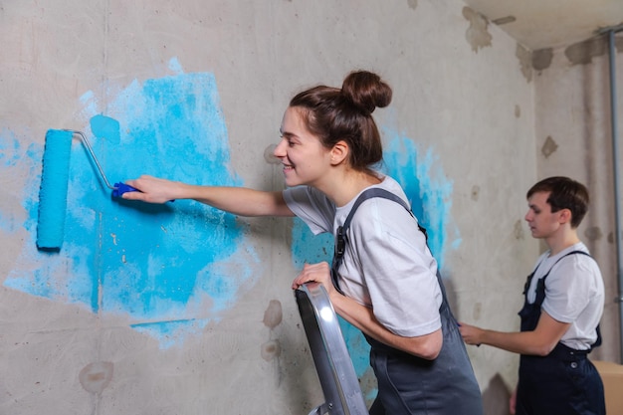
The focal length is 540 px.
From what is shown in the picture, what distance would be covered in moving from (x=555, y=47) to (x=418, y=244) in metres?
2.93

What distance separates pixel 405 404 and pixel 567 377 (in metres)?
1.04

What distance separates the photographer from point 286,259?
1.78 metres

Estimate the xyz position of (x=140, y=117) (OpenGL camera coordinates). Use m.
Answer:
(-0.44, 0.23, -1.39)

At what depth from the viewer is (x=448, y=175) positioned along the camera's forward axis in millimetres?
2680

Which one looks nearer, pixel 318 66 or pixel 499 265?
pixel 318 66

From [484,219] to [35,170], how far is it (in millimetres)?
2389

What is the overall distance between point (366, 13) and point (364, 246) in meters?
1.34

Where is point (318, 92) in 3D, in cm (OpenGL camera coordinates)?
(2, 28, -130)

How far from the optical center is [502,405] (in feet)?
10.1

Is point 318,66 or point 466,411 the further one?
point 318,66

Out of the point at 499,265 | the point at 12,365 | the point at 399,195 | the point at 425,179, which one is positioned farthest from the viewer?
the point at 499,265

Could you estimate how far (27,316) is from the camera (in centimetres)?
116

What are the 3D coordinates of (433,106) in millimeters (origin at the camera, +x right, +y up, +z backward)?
(586, 483, -2590)

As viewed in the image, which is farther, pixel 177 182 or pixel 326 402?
pixel 177 182

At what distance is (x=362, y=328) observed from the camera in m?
1.26

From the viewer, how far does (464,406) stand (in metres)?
1.30

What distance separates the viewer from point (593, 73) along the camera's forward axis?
3.42m

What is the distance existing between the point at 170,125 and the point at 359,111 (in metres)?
0.52

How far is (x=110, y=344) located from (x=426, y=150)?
5.57 ft

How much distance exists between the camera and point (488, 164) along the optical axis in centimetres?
304

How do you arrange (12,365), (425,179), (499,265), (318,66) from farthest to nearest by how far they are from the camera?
(499,265), (425,179), (318,66), (12,365)

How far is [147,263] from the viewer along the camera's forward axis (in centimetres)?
140
